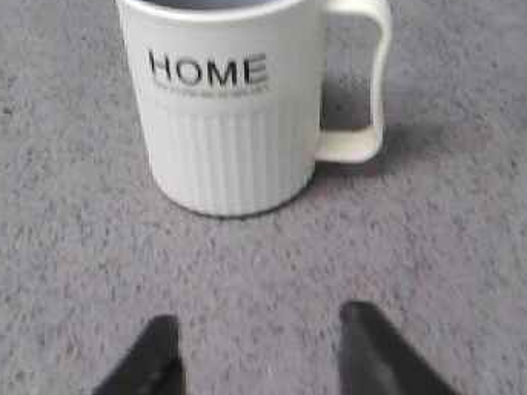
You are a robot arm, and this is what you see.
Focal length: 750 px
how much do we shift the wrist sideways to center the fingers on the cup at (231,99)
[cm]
1.1cm to the left
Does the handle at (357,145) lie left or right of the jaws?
Right
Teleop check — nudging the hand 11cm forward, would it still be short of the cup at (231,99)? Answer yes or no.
Yes
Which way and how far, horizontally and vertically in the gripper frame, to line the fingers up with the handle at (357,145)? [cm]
4.3cm to the right and 4.1cm down
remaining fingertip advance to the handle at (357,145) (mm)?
About 217mm
